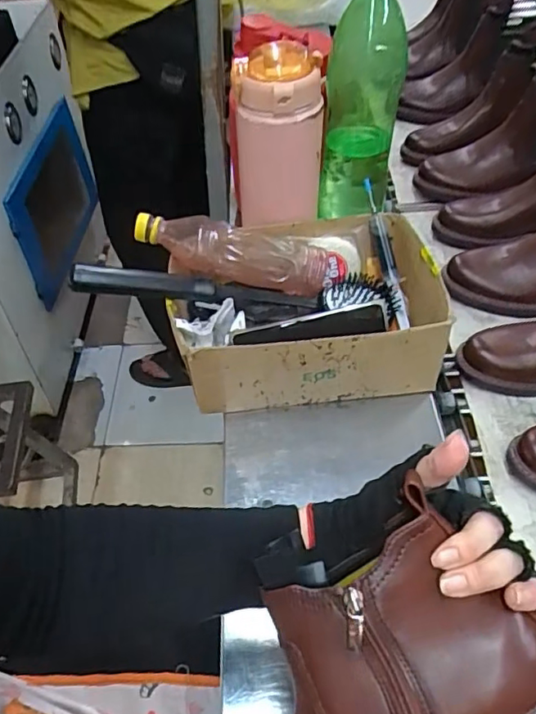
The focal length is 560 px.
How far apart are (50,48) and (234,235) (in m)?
1.196

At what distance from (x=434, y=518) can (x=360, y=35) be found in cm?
56.0

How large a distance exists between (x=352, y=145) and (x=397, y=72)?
0.092 meters

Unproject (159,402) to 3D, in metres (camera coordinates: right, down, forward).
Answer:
(-0.306, 0.131, 1.541)

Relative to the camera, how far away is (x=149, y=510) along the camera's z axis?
356mm

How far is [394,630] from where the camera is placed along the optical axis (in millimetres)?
294

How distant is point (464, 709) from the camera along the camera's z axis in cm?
29.1

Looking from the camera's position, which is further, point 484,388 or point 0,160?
point 0,160

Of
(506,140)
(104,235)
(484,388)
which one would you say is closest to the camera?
(484,388)

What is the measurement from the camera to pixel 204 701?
45.7 cm

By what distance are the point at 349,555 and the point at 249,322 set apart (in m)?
0.327

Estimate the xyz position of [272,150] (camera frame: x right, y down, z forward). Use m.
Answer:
(0.002, -0.233, 0.656)

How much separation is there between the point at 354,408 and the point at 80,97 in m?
0.861

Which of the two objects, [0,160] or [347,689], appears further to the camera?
[0,160]

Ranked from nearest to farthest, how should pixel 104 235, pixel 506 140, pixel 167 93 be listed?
pixel 506 140
pixel 167 93
pixel 104 235

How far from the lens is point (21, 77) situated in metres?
1.300

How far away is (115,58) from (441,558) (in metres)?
1.072

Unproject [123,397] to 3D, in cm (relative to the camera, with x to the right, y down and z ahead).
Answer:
(-41.1, 11.5, 154.0)

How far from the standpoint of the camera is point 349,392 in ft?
2.006

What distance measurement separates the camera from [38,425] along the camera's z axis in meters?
1.359

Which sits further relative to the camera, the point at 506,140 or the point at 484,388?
the point at 506,140

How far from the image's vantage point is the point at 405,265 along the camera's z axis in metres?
0.665

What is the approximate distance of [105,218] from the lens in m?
1.612
